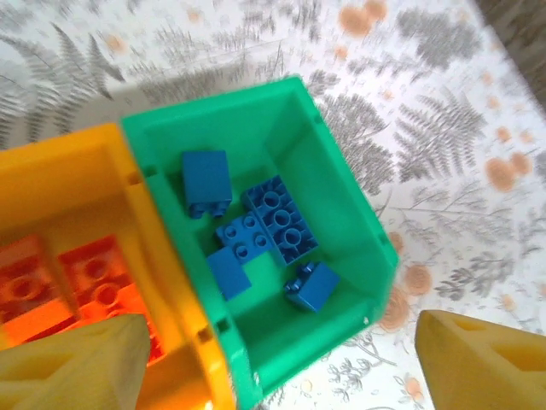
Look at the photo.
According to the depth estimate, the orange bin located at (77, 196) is 8.5 inches from the camera.
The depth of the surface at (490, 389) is 2.5 inches.
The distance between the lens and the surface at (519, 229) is 14.1 inches.
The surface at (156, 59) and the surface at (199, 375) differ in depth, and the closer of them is the surface at (199, 375).
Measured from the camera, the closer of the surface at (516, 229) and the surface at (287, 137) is the surface at (287, 137).
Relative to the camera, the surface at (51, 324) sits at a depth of 7.4 inches.
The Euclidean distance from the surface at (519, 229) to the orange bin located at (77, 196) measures 16.6 inches.
